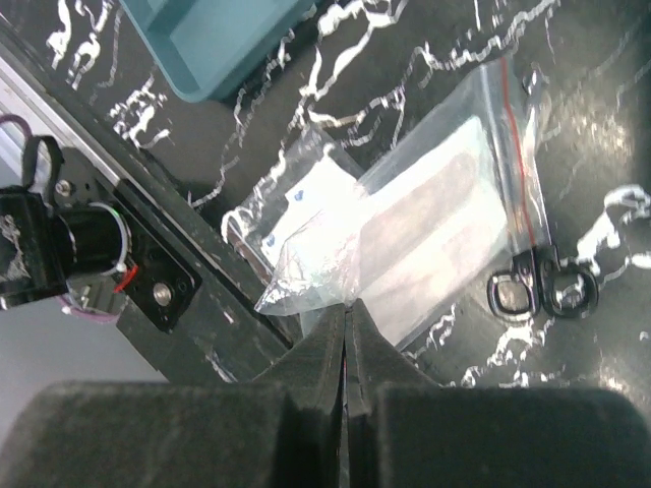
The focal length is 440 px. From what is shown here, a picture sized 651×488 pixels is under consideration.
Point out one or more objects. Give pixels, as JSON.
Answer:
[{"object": "clear zip-top plastic bag", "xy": [437, 218]}]

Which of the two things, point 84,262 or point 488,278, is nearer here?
point 488,278

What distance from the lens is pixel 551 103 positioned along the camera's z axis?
24.4 centimetres

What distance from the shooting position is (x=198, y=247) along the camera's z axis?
0.39m

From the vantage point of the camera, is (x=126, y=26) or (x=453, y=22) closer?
(x=453, y=22)

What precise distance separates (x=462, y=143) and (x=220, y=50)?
0.842 feet

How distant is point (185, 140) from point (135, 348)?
0.21 meters

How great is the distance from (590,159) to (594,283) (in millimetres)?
71

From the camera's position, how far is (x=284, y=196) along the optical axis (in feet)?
1.10

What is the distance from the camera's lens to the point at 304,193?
1.027ft

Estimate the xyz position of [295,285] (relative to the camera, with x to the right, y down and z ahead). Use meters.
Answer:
(-0.009, 0.013, 0.142)

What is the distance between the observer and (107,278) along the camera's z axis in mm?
438

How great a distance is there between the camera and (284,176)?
13.11 inches

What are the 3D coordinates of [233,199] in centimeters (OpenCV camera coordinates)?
(-7.3, -3.5, 35.8)

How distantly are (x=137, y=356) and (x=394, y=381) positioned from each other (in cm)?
41.8

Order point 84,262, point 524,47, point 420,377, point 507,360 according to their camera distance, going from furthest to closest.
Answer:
point 84,262 > point 507,360 > point 524,47 > point 420,377

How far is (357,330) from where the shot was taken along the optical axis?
10.9 cm

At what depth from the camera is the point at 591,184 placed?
0.24m
